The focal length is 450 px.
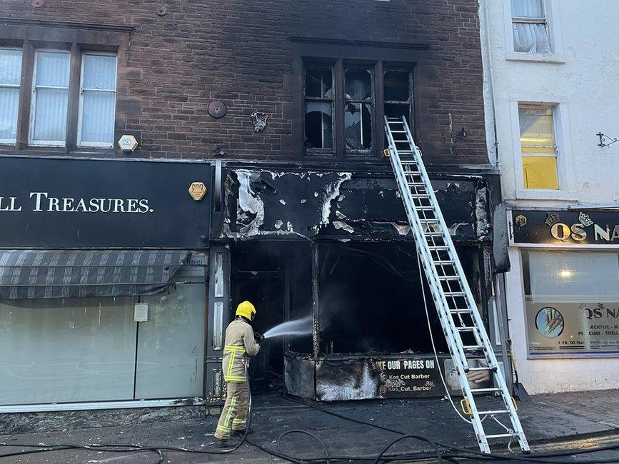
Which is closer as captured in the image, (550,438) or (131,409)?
(550,438)

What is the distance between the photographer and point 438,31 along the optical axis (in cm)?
881

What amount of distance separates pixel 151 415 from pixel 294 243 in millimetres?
3706

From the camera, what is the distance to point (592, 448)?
212 inches

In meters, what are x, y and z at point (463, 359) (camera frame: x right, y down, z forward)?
(1.82, 1.50, 5.34)

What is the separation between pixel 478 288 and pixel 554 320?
172cm

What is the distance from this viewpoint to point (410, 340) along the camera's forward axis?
9391 millimetres

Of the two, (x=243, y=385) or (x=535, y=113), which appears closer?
(x=243, y=385)

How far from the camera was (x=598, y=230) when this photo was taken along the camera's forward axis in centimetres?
864

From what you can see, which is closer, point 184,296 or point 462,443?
point 462,443

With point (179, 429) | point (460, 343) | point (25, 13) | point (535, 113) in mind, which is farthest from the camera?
point (535, 113)

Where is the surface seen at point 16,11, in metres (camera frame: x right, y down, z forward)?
(-4.97, -3.74, 7.77)

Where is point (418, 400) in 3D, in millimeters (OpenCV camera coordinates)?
(1840, 2850, 7680)

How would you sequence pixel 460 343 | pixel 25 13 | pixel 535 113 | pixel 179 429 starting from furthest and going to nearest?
1. pixel 535 113
2. pixel 25 13
3. pixel 179 429
4. pixel 460 343

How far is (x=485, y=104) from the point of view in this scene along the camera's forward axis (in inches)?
346

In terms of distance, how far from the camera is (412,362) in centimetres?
773

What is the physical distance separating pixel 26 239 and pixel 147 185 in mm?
1985

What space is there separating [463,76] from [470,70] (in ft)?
0.68

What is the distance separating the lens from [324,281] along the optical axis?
9.25 m

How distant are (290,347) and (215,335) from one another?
6.98ft

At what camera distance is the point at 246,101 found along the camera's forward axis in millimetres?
8127

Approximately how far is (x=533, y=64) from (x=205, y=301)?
25.7 ft

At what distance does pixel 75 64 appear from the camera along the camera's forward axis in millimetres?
7909
